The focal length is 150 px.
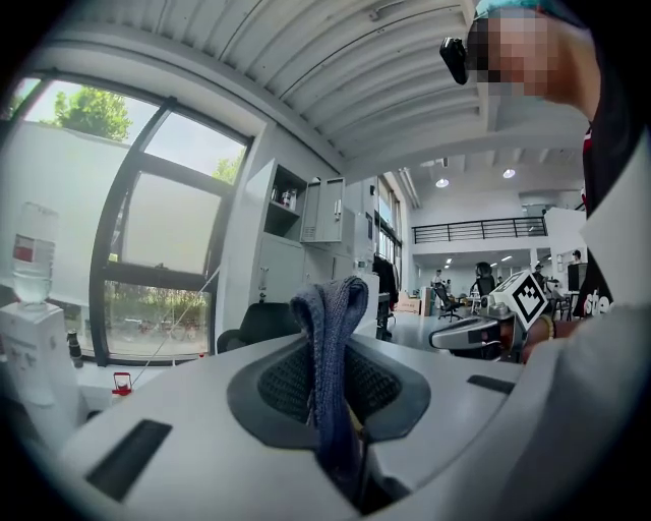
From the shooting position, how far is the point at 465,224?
16.152ft

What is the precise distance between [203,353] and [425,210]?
26.086ft

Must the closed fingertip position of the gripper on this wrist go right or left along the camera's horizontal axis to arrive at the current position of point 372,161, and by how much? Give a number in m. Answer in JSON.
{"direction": "right", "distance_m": 0.648}

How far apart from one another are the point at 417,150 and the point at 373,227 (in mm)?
1708

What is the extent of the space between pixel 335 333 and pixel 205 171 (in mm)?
1682

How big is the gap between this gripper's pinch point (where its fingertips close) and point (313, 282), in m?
0.889

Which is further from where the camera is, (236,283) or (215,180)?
(215,180)

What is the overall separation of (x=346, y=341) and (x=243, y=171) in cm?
162.5

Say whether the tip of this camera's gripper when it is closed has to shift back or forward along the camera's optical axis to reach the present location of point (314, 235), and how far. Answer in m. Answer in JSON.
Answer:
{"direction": "forward", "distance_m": 0.793}

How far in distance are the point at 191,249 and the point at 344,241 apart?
1.298 meters

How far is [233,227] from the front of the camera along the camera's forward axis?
3.435ft

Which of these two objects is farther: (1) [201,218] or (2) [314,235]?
(1) [201,218]

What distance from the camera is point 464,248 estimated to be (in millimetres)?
4926

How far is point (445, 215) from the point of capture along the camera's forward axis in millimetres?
5362

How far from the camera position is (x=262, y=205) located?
0.742 meters

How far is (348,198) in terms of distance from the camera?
2278 millimetres

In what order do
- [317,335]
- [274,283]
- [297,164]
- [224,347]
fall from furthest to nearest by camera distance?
1. [297,164]
2. [274,283]
3. [224,347]
4. [317,335]

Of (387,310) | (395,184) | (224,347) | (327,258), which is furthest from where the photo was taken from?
(395,184)

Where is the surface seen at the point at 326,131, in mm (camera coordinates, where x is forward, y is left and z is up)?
(1598, -45, 1552)

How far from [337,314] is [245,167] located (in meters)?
1.611

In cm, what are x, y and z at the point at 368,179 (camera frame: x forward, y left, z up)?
(292.7, -95.5, 161.4)

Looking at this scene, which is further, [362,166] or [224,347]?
[362,166]

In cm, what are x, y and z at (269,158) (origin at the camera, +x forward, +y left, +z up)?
(125.1, 49.3, 92.4)

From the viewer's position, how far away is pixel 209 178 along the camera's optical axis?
1.081m

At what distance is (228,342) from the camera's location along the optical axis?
1.818ft

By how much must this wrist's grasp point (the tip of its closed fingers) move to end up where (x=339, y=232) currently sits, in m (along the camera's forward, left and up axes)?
(0.737, -0.085, 0.194)

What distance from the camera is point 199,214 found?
110.9 cm
